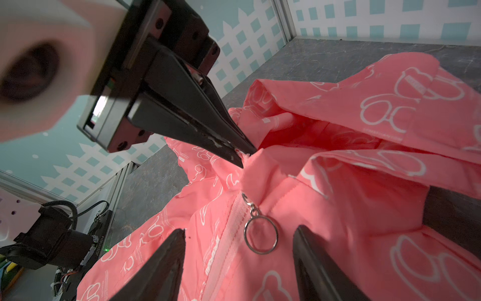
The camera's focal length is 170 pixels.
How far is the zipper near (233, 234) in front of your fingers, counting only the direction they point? Measured along the approach axis, the fingertips are short of the zipper near (233, 234) by 2.0 centimetres.
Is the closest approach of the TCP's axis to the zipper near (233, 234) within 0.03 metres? Yes
